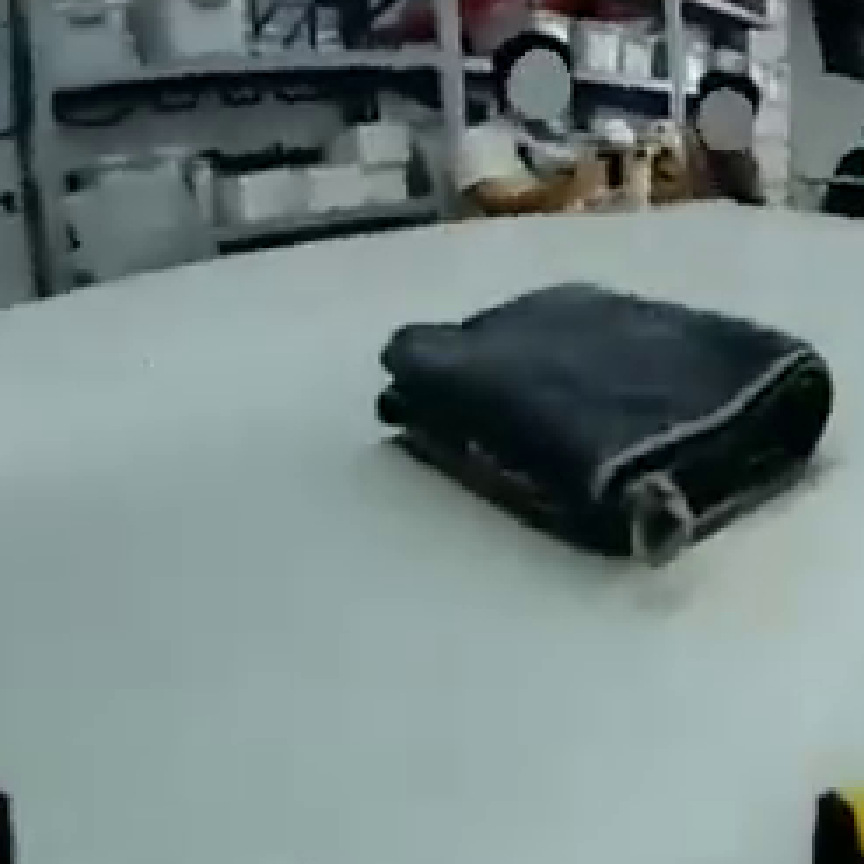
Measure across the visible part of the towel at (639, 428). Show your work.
True size ~ 22.3 cm
Edge pixels: (389, 373), (802, 465)
Size in pixels = sqrt((802 - 389)**2 + (465 - 373)**2) = 423 px
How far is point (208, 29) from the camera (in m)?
1.845
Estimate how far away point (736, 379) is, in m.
0.319
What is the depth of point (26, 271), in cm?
227.7
